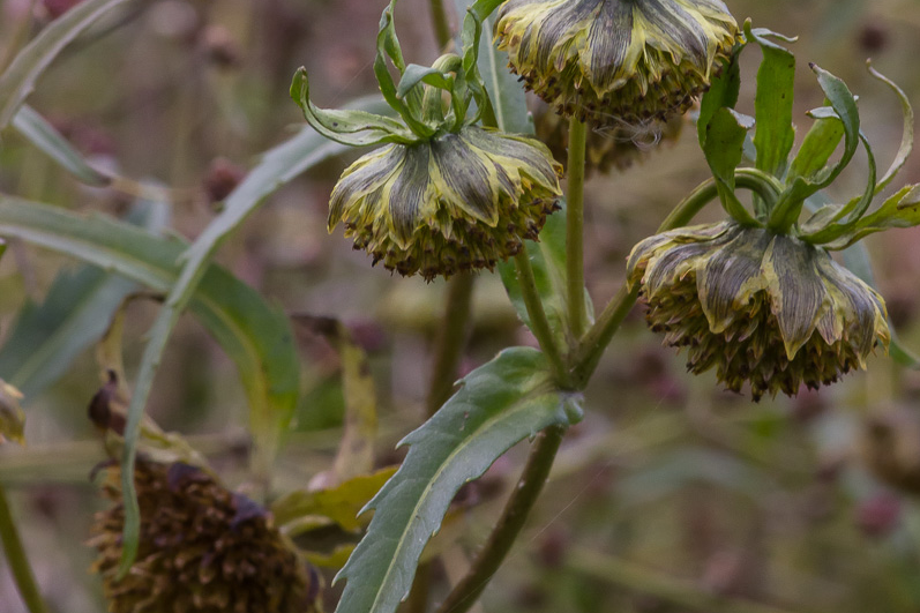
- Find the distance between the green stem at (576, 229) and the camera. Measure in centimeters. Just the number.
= 18.0
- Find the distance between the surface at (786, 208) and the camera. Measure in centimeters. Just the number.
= 17.2
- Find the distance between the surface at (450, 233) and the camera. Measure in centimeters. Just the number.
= 16.7
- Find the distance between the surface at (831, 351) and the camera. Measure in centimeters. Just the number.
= 17.1
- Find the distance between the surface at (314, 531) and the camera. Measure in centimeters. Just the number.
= 19.9
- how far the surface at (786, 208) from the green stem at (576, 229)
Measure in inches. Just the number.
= 0.7
